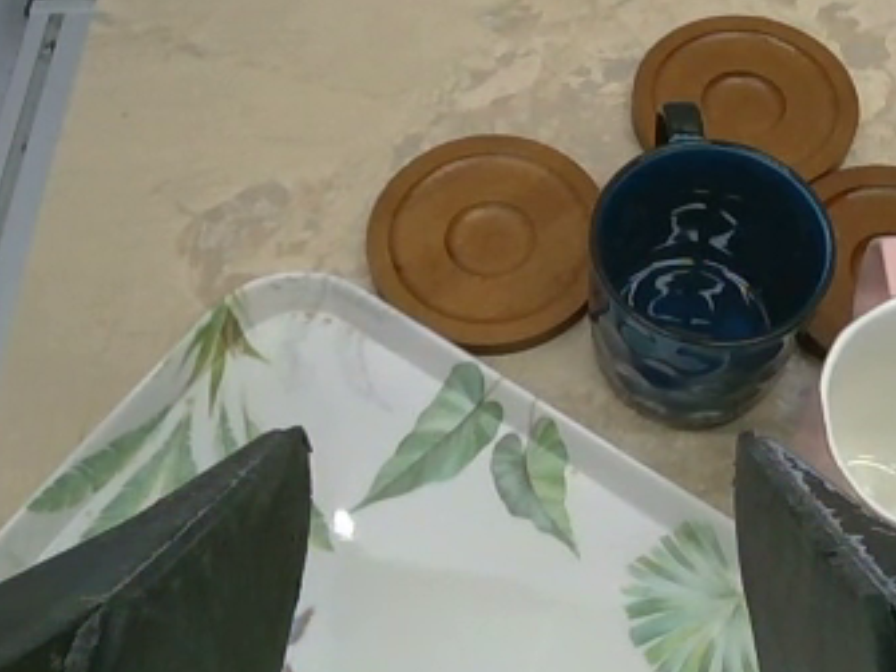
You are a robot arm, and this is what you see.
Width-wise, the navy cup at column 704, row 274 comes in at 8 centimetres.
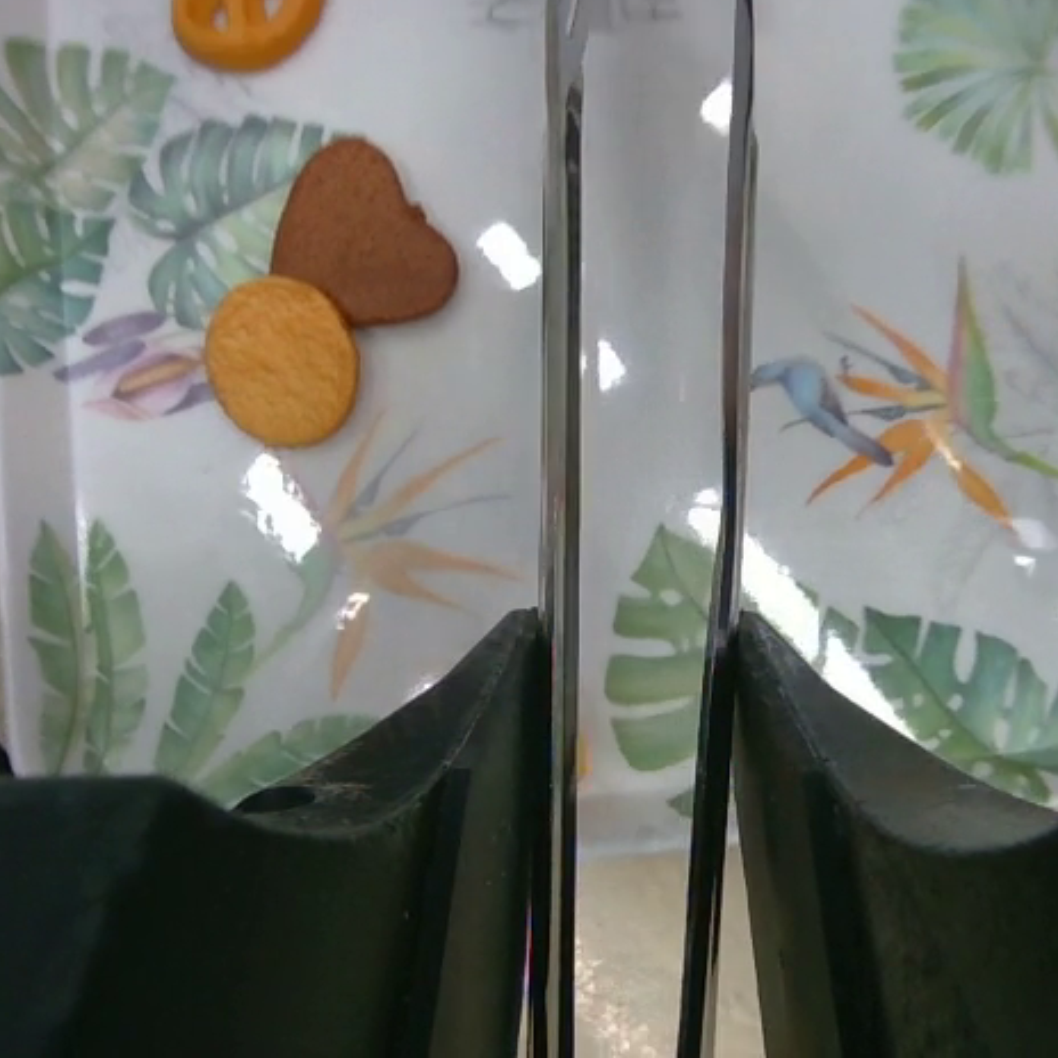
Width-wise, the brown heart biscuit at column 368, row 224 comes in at 3 centimetres.
